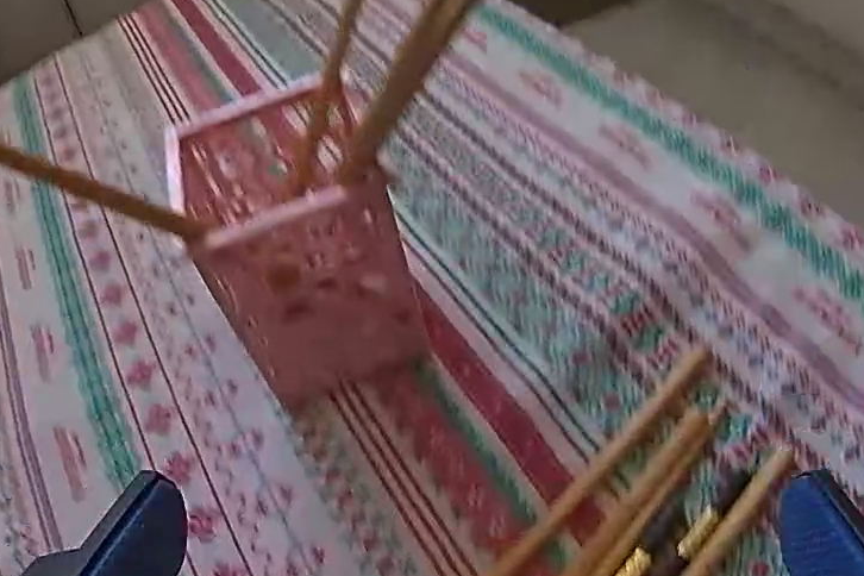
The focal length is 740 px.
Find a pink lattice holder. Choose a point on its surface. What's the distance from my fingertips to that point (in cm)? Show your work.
Where the fingertips would meet: at (485, 469), depth ≈ 13.1 cm
Pink lattice holder: at (311, 280), depth ≈ 24.8 cm
Forward = object depth - fingertip depth = 24.8 - 13.1 = 11.7 cm
Right of the fingertips ≈ -6.0 cm
Down from the fingertips ≈ -3.4 cm
Distance = sqrt(forward^2 + right^2 + down^2) = sqrt(11.7^2 + (-6.0)^2 + (-3.4)^2) = 13.6 cm
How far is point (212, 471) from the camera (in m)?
0.280
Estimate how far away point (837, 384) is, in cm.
27.2
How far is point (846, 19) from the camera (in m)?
0.783
